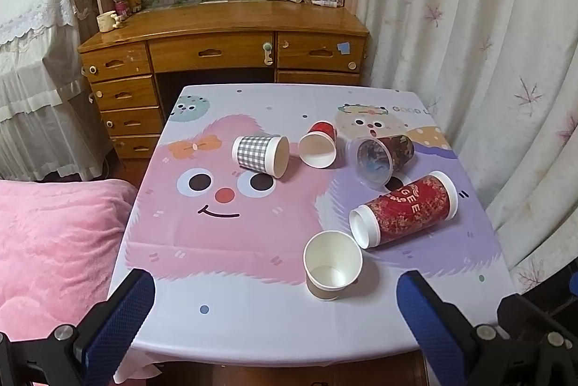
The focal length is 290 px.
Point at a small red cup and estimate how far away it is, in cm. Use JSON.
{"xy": [316, 148], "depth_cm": 58.6}
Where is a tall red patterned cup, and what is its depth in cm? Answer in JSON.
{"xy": [428, 201], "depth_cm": 43.4}
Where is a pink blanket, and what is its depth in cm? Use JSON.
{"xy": [56, 233], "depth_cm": 59.7}
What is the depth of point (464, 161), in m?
0.622
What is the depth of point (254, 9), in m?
1.419
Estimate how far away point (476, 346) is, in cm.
6.1
